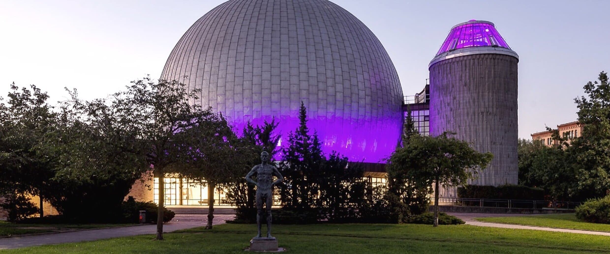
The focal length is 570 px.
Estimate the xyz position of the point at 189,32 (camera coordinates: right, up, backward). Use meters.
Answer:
(-12.29, 10.04, -60.84)

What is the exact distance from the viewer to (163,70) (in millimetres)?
60688

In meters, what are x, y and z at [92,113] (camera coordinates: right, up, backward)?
(-7.39, 0.47, -19.88)

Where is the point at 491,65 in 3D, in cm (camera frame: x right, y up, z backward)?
(1696, 560, -5197)

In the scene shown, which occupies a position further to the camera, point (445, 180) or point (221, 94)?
point (221, 94)

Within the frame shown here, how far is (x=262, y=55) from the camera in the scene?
175 feet

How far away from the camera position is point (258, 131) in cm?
3244

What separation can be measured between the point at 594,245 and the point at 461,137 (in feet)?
109

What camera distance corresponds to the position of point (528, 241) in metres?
20.2

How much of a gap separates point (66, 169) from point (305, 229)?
1090 cm

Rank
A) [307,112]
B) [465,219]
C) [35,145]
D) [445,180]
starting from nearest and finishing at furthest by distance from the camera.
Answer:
[35,145]
[445,180]
[465,219]
[307,112]

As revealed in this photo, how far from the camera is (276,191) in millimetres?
32281

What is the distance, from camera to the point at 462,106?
52531mm

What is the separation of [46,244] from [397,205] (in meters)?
17.7

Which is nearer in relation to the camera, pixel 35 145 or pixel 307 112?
pixel 35 145

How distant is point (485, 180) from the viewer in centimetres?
5047

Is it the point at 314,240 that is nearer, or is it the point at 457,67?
the point at 314,240

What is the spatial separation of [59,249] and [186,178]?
7.41 meters

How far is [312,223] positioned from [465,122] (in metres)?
26.4

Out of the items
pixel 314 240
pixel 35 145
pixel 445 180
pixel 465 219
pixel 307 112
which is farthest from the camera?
pixel 307 112

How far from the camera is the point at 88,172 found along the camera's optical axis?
2020 cm

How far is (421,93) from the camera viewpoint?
65.5 m

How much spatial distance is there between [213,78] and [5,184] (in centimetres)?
2950
